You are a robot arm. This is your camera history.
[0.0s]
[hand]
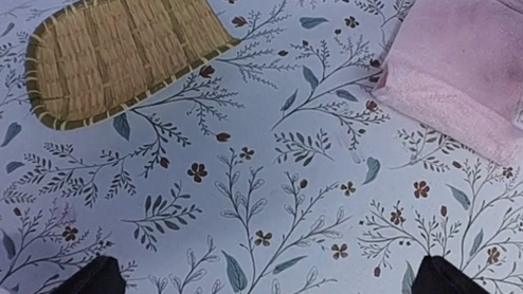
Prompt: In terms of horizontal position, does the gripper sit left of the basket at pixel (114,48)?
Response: No.

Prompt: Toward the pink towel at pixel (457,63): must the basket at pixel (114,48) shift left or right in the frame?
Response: Right.

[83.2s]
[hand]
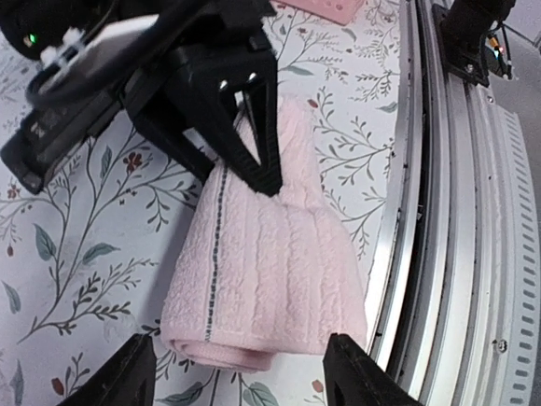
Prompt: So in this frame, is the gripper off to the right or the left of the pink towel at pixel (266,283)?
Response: Left.

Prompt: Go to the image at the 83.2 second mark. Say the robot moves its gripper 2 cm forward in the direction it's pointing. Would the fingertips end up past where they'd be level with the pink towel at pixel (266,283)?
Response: No.

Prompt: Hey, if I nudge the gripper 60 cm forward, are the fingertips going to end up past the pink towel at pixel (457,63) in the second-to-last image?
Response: Yes.

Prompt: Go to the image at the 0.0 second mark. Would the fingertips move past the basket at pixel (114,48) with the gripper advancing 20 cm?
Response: No.

